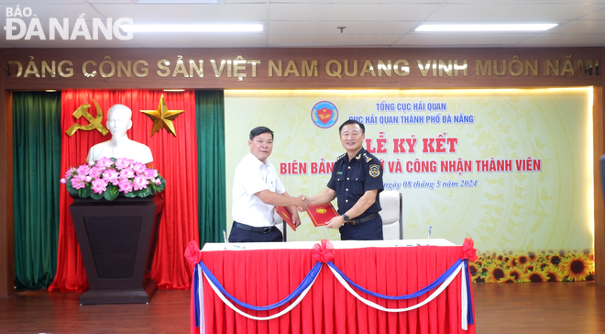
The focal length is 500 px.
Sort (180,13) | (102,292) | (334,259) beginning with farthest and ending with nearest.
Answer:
(102,292) → (180,13) → (334,259)

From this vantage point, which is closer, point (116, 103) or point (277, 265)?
point (277, 265)

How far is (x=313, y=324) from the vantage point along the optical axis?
3113 mm

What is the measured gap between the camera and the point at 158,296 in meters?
5.29

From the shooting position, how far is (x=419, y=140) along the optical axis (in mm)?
5707

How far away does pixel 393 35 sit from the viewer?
16.3ft

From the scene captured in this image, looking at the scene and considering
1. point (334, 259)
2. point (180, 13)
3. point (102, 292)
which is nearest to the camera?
point (334, 259)

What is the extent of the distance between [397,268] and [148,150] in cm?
333

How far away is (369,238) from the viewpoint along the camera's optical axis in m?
3.98

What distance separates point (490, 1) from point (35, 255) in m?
5.35

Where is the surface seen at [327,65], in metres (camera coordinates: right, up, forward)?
(0.28, 1.12, 5.46)

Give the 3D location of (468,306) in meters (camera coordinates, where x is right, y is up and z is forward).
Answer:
(1.04, -0.87, 3.10)

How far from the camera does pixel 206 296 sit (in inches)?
120

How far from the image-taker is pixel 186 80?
5402 millimetres

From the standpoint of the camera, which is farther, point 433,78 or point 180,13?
point 433,78

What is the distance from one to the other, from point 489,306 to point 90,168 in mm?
4208

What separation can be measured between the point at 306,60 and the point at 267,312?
10.4 feet

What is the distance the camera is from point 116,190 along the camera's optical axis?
4.92 metres

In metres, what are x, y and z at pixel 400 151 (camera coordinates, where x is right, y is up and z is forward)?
(1.12, 0.17, 5.70)

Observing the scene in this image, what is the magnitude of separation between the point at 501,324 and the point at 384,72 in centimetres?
282

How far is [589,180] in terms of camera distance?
5723 millimetres

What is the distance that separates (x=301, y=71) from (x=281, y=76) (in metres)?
0.22

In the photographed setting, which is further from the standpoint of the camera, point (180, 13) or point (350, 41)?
point (350, 41)
